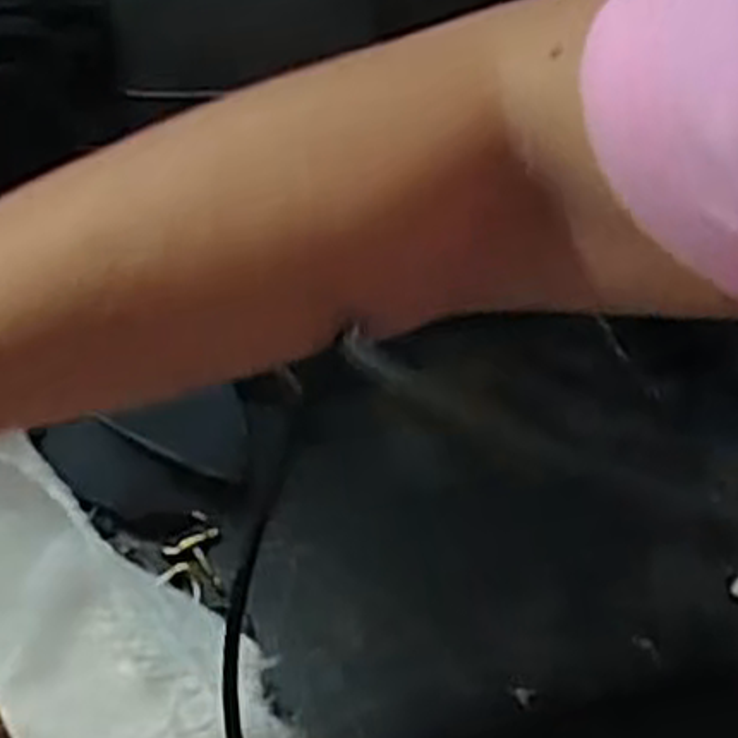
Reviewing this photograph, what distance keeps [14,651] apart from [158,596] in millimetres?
59

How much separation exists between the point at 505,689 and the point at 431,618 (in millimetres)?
40

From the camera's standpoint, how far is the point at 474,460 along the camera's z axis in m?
0.574

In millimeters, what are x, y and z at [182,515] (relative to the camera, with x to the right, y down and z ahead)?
(-77, 60, 535)

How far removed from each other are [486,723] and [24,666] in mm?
170

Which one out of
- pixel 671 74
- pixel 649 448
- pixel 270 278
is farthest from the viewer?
pixel 649 448

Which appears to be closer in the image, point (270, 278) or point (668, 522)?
point (270, 278)

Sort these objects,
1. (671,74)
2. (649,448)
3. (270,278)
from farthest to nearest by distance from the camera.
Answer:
(649,448), (270,278), (671,74)

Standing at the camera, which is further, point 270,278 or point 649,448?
point 649,448

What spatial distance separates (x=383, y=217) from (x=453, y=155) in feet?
0.074

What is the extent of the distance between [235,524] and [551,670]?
0.137 m

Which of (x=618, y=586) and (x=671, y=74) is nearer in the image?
(x=671, y=74)

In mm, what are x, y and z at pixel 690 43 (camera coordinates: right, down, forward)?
(70, -71, 279)

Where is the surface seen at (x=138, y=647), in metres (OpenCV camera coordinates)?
(-0.082, 0.098, 0.463)

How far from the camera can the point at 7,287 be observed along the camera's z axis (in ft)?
0.968

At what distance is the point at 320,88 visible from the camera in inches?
12.76

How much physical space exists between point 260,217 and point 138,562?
26.1 centimetres

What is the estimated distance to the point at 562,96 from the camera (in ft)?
0.995

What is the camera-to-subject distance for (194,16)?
2.299 ft

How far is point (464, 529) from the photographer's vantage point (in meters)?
0.556

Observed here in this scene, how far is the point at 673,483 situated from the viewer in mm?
579

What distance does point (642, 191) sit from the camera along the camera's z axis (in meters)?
0.288

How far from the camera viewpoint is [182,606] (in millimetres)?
497
